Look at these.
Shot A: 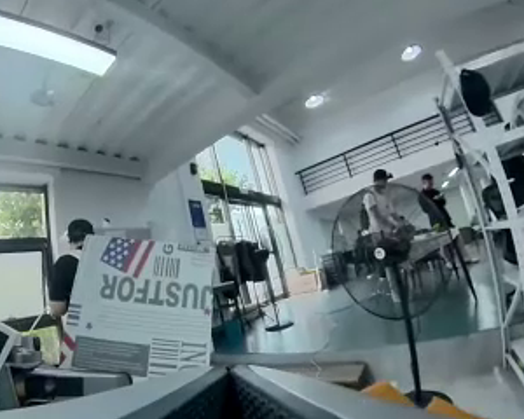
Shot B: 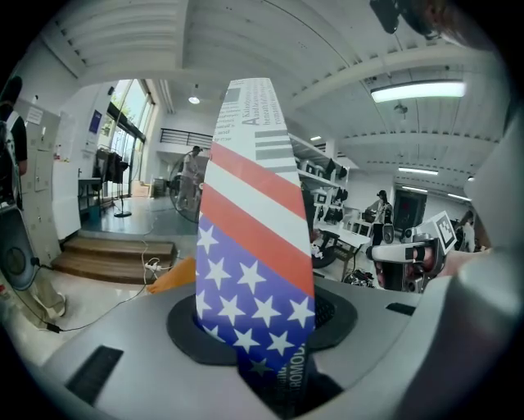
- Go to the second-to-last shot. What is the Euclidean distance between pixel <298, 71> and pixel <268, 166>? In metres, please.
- roughly 4.46 m
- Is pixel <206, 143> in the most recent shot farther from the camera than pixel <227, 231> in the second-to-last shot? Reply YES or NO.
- YES
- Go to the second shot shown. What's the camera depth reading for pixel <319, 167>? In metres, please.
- roughly 1.97 m
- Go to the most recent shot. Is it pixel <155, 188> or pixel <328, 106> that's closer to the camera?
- pixel <328, 106>
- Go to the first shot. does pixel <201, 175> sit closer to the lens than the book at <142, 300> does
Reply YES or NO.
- NO
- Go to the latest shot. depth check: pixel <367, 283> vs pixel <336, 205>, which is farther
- pixel <336, 205>
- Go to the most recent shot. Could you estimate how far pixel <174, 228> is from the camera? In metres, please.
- roughly 1.86 m
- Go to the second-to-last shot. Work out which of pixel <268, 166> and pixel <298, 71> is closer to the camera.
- pixel <298, 71>
